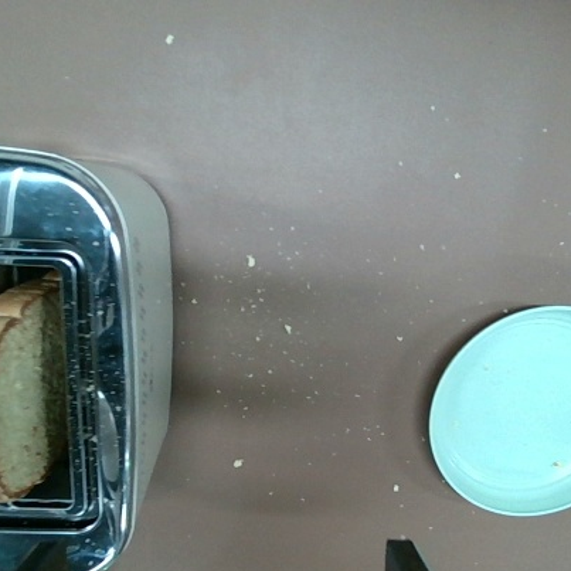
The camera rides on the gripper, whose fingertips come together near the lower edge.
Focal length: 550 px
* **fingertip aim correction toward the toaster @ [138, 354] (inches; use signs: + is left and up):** 2.3, 1.8
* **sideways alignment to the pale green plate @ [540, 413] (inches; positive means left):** -10.4
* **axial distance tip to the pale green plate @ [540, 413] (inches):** 13.2
